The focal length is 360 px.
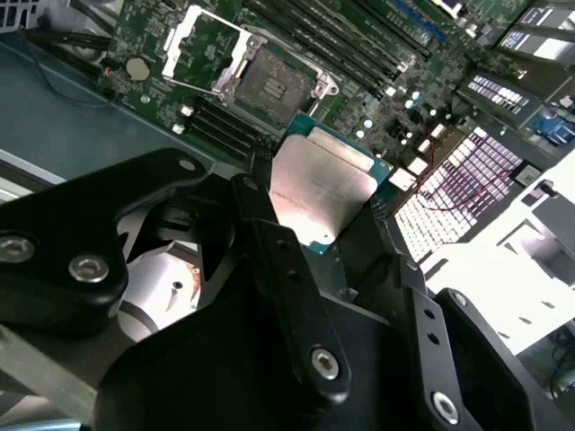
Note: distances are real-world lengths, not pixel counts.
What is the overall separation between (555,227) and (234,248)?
13.88 inches

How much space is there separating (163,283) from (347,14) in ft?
1.128

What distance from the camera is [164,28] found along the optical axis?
305 millimetres

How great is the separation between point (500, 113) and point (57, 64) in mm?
383

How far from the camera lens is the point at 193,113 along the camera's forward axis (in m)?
0.334

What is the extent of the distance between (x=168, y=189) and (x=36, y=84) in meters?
0.301

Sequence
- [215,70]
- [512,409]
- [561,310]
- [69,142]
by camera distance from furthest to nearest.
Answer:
[561,310], [215,70], [69,142], [512,409]

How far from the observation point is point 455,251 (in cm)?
25.6

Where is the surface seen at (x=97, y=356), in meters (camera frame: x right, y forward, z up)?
(-0.032, 0.060, -0.024)

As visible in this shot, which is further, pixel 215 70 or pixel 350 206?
pixel 215 70

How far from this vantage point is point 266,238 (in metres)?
0.085

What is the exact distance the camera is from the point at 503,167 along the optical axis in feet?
0.830

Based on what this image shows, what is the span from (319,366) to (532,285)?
21.53 inches

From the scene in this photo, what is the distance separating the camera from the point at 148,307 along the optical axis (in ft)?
1.340

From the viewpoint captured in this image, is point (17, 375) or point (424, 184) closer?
point (17, 375)

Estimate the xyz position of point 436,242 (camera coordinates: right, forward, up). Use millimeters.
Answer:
(117, 277, -23)

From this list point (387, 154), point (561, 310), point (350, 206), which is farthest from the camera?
point (561, 310)

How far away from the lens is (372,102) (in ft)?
1.104

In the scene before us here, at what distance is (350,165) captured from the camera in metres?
0.137

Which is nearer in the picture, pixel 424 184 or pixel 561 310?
pixel 424 184

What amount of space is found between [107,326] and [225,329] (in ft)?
0.070

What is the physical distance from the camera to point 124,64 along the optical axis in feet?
1.050

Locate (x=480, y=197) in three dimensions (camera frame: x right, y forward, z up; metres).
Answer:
(0.141, 0.257, 0.012)
